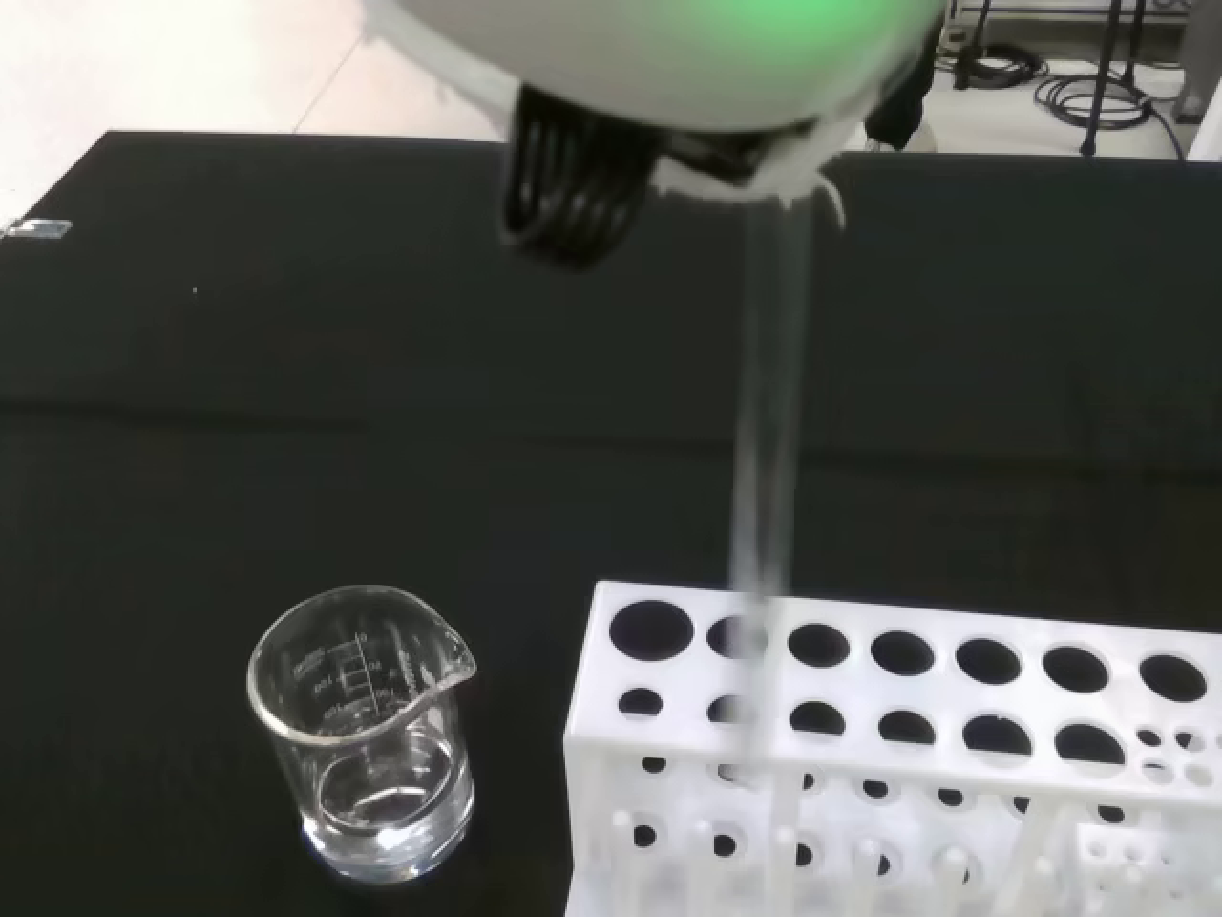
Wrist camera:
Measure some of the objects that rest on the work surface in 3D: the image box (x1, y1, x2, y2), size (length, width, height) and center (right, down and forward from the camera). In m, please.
1. clear glass beaker: [246, 586, 475, 885], [0.067, 0.067, 0.098], [-0.088, 0.105, 0.430] m

